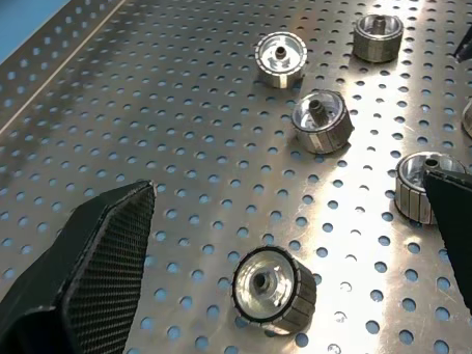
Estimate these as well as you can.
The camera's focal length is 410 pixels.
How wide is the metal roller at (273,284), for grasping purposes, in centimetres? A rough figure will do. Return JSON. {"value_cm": 4}
